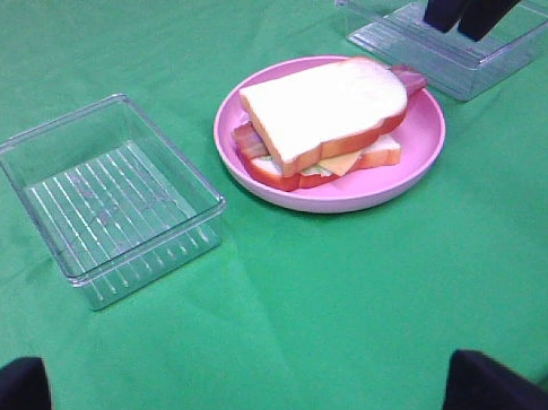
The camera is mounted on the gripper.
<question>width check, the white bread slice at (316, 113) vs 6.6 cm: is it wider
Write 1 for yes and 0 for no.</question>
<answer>1</answer>
